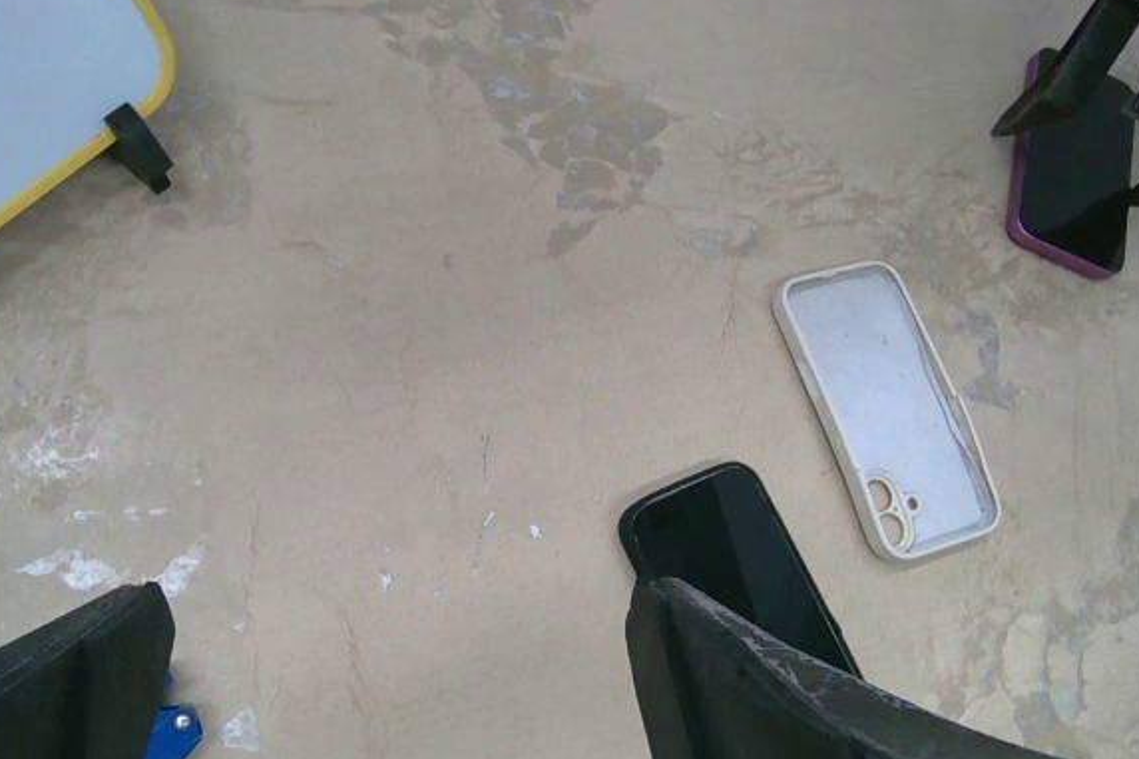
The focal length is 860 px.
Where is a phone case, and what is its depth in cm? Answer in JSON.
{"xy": [871, 367], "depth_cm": 44.1}
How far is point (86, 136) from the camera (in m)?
0.36
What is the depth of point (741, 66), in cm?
48.2
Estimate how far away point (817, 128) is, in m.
0.48
